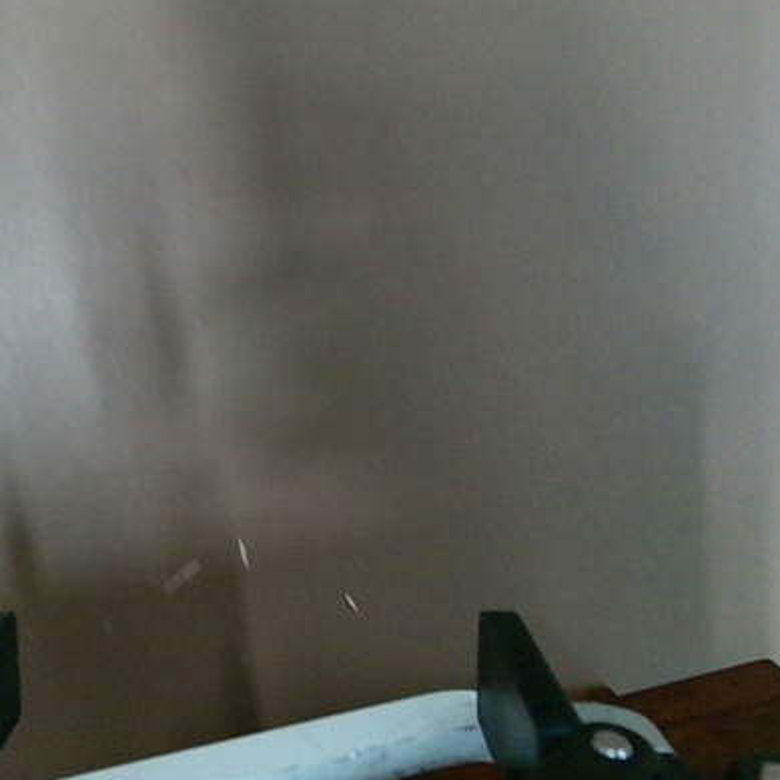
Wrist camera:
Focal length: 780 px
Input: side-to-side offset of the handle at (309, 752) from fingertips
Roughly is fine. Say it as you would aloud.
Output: Fourteen millimetres to the right.
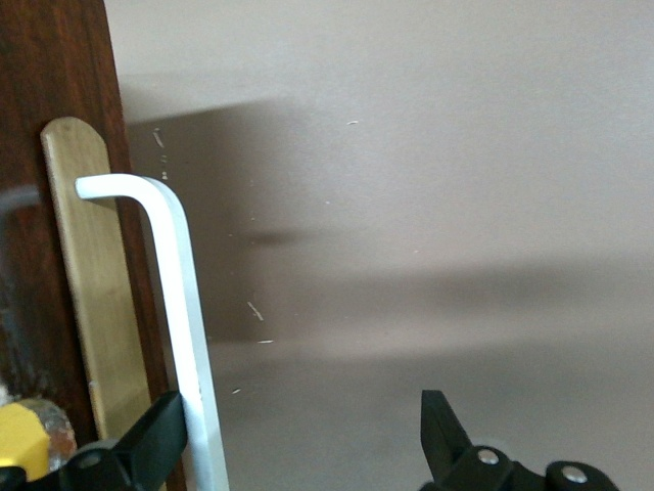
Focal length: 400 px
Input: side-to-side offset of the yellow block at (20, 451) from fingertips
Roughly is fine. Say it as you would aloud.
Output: Eighty-four millimetres to the left.
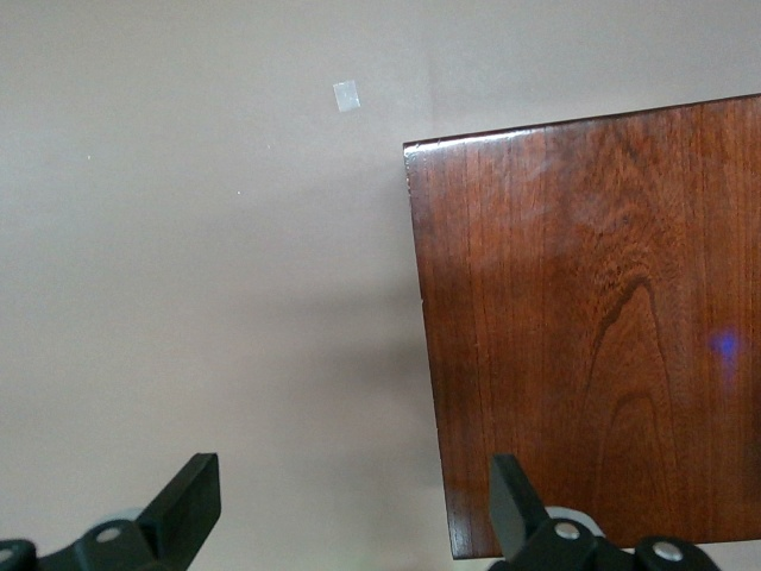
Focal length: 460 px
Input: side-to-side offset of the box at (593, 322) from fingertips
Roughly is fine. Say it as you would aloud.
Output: One hundred sixty-two millimetres to the right.
